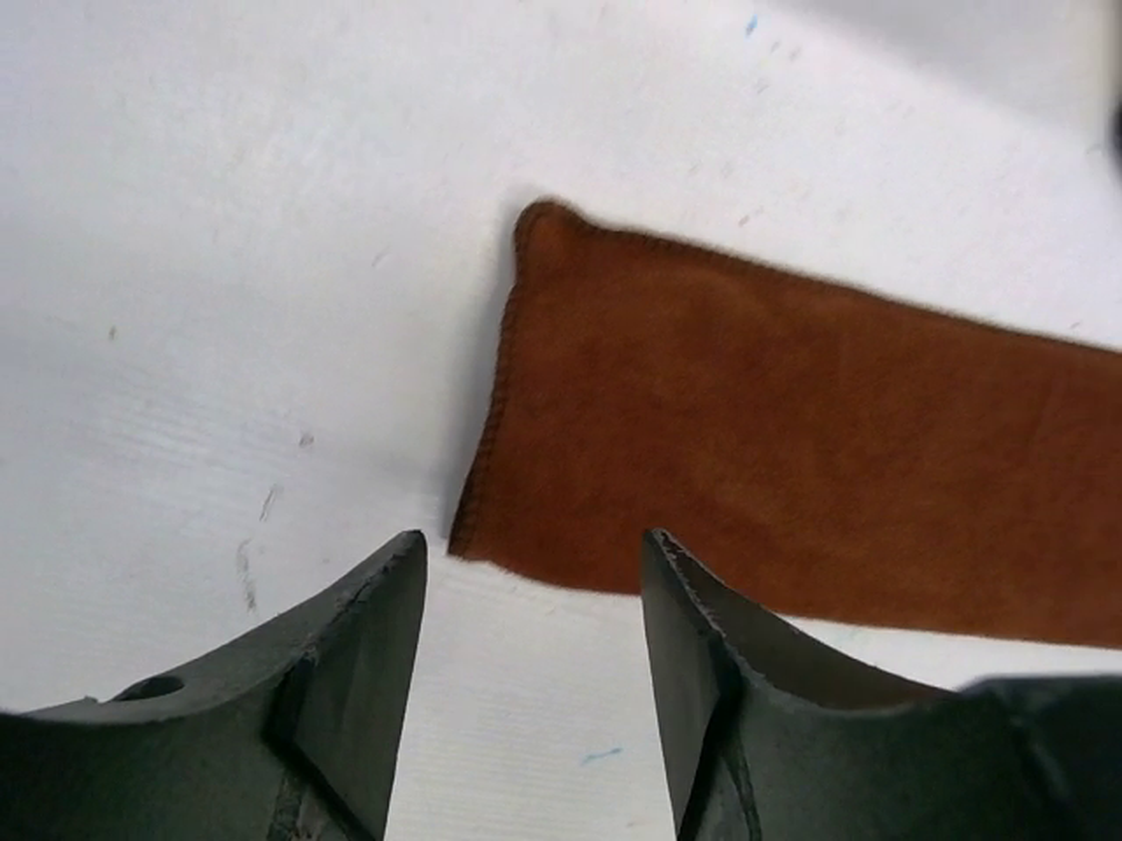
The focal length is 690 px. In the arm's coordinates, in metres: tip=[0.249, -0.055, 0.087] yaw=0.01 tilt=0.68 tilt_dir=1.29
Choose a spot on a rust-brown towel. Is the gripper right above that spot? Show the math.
Rust-brown towel: at (870, 459)
Spot straight below the gripper: (488, 455)
Error right in the picture ≈ 0.148 m
Error up in the picture ≈ -0.008 m
Picture right, in the arm's axes = (cos(yaw), sin(yaw)) = (cos(0.01), sin(0.01)) = (1.000, 0.010)
Picture up, in the arm's axes = (-sin(yaw), cos(yaw)) = (-0.010, 1.000)
Move = error right × picture right + error up × picture up = 0.148 × (1.000, 0.010) + (-0.008) × (-0.010, 1.000) = (0.148, -0.007) m
Goal = tip + move = (0.249, -0.055) + (0.148, -0.007) = (0.397, -0.062) m
Distance to move = √(0.148² + (-0.007)²) = 0.148 m
Lined up (within 0.02 m)? 0.148 ≥ 0.02, so no
